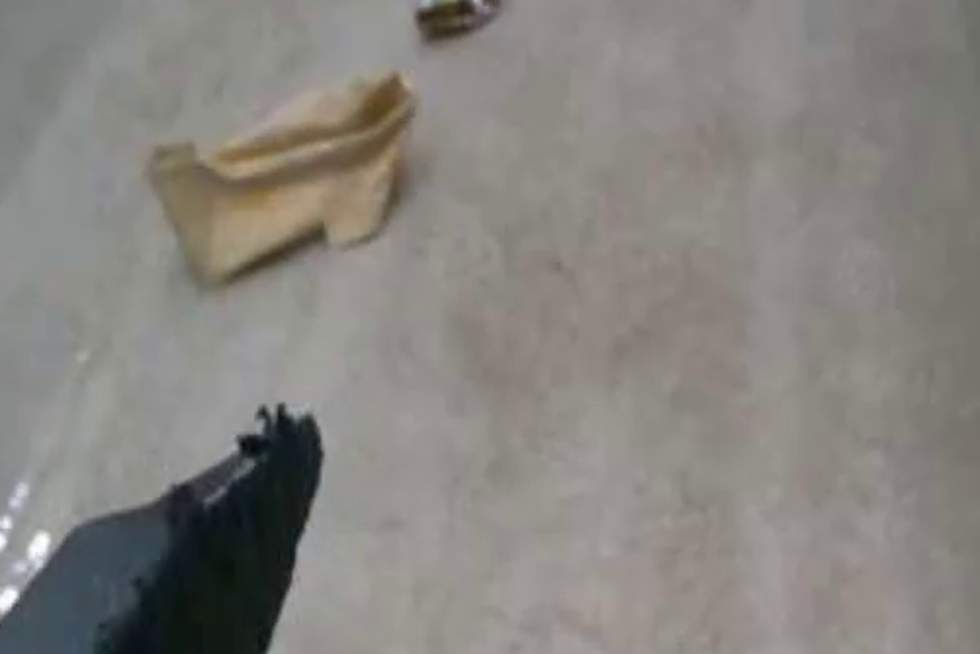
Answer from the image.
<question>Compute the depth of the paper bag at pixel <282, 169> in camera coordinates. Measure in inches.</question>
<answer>26.7 inches</answer>
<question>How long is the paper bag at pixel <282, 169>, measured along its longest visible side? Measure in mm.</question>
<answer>168 millimetres</answer>
